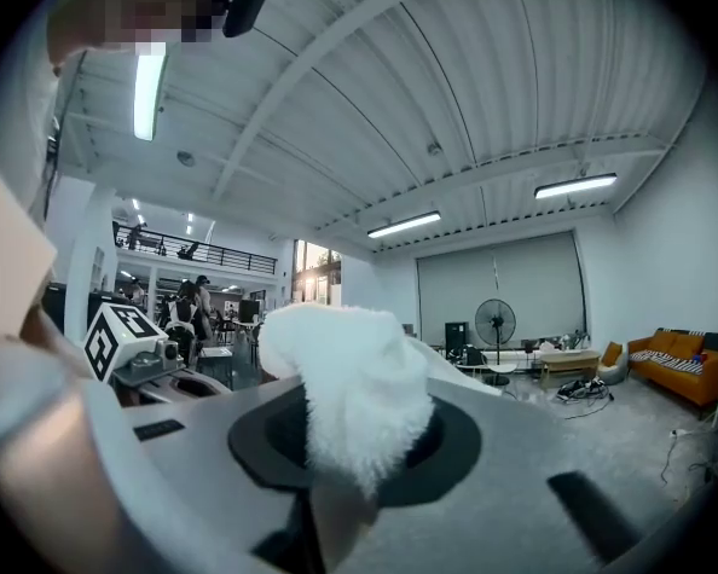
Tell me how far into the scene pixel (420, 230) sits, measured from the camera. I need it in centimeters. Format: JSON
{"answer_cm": 350.2}
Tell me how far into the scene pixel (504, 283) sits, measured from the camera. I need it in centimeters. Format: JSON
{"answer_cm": 314.8}
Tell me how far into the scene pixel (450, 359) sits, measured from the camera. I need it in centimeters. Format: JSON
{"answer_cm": 280.8}
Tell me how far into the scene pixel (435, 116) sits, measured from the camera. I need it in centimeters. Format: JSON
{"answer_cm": 114.4}
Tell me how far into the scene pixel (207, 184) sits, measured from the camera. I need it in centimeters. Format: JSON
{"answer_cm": 175.8}
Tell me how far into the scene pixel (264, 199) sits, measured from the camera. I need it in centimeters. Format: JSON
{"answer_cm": 230.8}
